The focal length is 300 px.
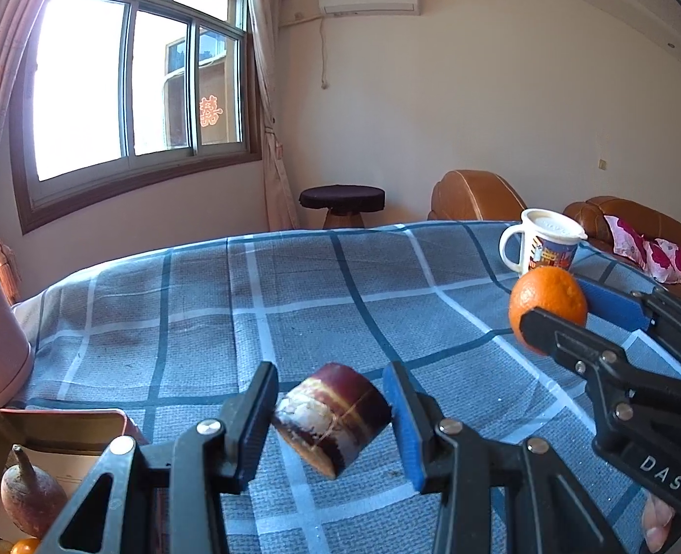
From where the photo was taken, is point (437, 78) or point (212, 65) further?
point (437, 78)

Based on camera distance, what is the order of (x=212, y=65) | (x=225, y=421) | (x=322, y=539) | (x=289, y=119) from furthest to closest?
(x=289, y=119) → (x=212, y=65) → (x=322, y=539) → (x=225, y=421)

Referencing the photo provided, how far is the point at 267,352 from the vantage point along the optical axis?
0.805 ft

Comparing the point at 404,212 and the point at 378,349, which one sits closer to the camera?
the point at 378,349

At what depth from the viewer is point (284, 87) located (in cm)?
216.1

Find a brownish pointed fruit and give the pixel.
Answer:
(31,503)

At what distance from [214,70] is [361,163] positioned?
138.0 cm

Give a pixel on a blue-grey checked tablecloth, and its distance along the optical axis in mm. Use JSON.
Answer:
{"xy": [250, 311], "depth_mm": 295}

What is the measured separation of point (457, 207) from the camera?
1.410 metres

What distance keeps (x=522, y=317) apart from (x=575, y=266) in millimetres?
379

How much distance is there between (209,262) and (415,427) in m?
0.310

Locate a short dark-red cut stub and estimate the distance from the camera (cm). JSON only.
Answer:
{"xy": [334, 419], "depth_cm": 8.5}

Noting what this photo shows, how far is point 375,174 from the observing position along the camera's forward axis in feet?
7.769

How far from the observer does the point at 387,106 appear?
2.111 meters

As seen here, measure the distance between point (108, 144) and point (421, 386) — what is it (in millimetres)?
1478

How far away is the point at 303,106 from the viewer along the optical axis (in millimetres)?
2221

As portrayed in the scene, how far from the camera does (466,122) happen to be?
2.019 meters

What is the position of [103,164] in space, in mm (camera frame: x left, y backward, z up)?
(982, -908, 491)

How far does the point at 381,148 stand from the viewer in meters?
2.265

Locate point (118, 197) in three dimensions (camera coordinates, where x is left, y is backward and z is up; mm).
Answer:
(927, -981, 351)
